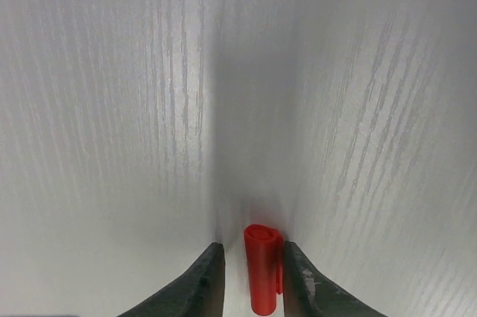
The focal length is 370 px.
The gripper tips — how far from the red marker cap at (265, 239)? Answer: 1.2 cm
